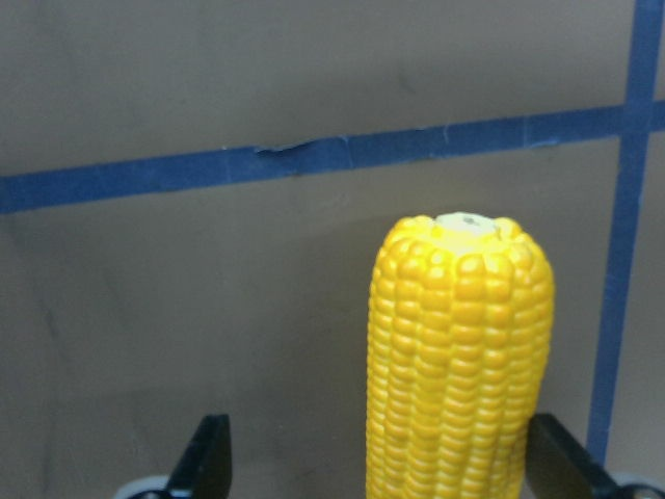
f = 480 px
Q: Vertically, in the gripper's view, how far is the corn seen at (462,286) from the jaws' center line? Tell me briefly.
A: About 5.3 centimeters up.
Q: Do we move right or left to line up with the corn seen at (462,286)? Tell me briefly.
A: Right, that's it.
